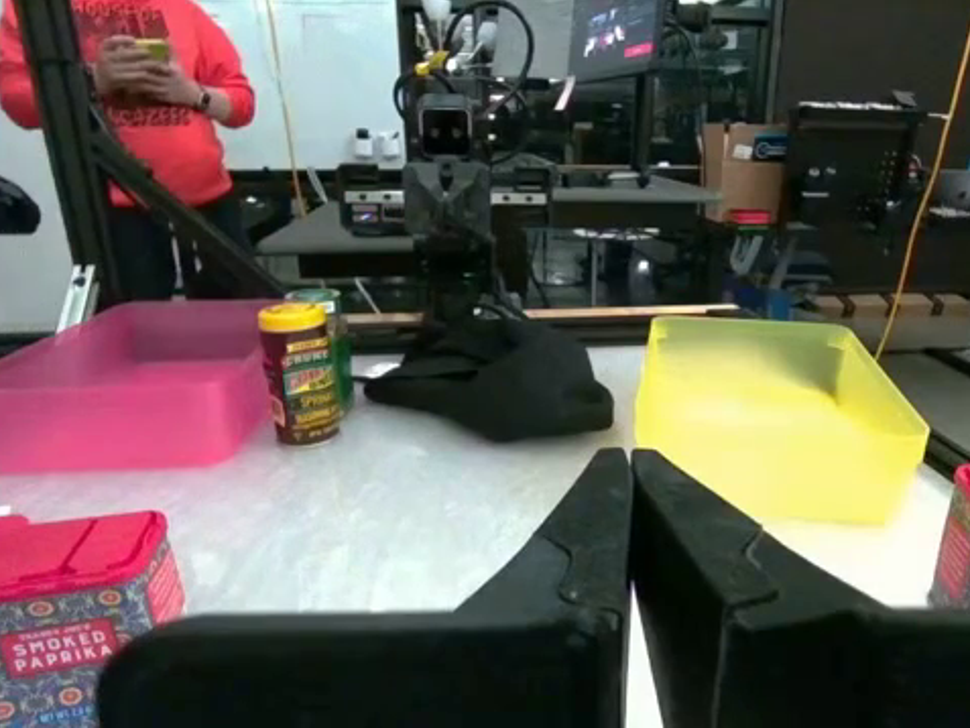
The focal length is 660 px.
1. my fingertips and the red box at (64, 586): how far apart?
A: 17.1 cm B: 36.6 cm C: 25.0 cm
C: 25.0 cm
